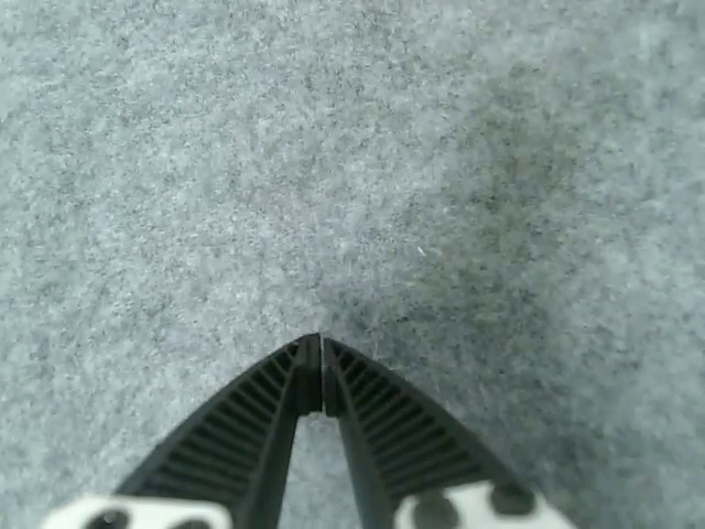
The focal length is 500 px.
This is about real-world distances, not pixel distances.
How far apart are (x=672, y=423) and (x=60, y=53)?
0.260m

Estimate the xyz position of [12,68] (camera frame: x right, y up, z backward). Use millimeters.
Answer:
(-145, 84, -212)

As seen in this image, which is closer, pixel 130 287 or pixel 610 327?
pixel 610 327

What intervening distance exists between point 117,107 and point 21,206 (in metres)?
0.053

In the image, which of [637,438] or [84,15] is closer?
[637,438]

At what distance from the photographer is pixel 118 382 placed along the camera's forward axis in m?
0.166

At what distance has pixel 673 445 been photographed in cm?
13.6

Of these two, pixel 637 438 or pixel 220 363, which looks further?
pixel 220 363

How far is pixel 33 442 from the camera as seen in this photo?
16.5 centimetres

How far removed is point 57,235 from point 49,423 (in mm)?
67

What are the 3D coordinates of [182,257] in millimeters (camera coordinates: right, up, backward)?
(-59, 3, -175)

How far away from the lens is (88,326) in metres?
0.173

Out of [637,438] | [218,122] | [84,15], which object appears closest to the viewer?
[637,438]

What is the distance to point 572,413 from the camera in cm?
14.2

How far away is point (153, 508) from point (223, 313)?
0.097 meters

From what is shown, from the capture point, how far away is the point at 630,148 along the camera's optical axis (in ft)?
0.525

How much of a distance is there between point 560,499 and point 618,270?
68 mm

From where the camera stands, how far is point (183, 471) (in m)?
0.084

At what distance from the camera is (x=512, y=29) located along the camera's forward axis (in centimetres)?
17.9

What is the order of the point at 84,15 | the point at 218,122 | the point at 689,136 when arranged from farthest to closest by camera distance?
the point at 84,15, the point at 218,122, the point at 689,136

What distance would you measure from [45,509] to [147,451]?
0.038m

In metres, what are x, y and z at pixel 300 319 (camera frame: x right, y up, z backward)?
(-0.017, -0.018, -0.162)

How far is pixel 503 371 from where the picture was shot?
0.148 meters
